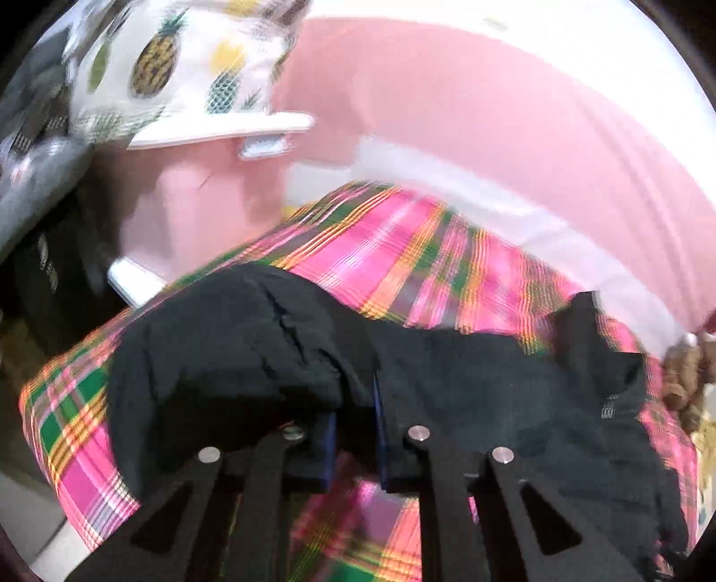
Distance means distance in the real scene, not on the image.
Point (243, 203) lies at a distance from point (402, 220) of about 34cm.
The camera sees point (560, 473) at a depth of 18cm.
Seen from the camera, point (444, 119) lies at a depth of 63cm.
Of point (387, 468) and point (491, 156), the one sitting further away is point (491, 156).
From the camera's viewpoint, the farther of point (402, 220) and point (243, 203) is point (402, 220).
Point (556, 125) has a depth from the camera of 47cm.
